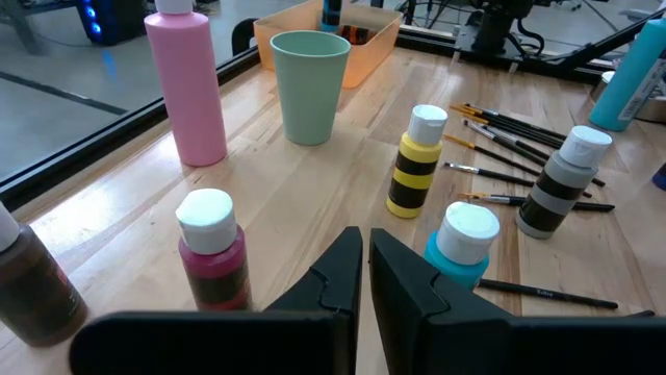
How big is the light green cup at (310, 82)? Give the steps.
Actual size ~ 12.5 cm
Endpoints: (310, 31), (310, 144)
Size in pixels = 144 - 31 = 113 px
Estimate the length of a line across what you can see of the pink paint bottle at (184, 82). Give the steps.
Actual size ~ 4.7 cm
Endpoints: (162, 87), (216, 75)
Size in pixels = sqrt((216 - 162)**2 + (87 - 75)**2) = 55 px
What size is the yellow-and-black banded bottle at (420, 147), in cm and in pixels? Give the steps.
Actual size ~ 10.1 cm
Endpoints: (402, 217), (431, 105)
Size in pixels = sqrt((431 - 402)**2 + (217 - 105)**2) = 116 px
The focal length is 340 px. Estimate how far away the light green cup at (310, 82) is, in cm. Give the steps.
Distance = focal length * actual size / size in pixels = 340 * 12.5 / 113 = 37.6 cm
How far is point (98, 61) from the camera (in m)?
2.75
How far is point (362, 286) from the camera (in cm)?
24.7
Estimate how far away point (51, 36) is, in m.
3.09
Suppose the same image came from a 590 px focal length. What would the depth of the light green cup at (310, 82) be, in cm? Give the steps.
Distance = focal length * actual size / size in pixels = 590 * 12.5 / 113 = 65.3 cm
